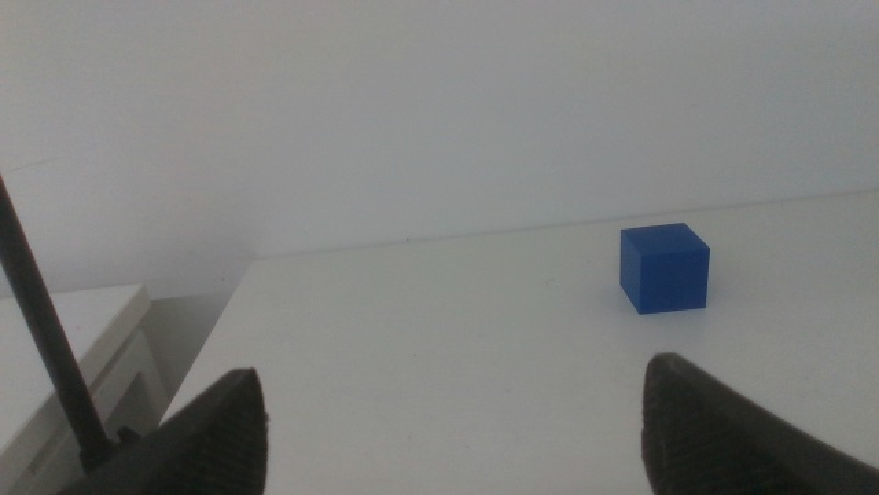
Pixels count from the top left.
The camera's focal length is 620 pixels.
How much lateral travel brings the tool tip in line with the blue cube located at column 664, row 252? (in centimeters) right 16.2
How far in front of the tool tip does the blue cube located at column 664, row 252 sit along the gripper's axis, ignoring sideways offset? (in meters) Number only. 0.327
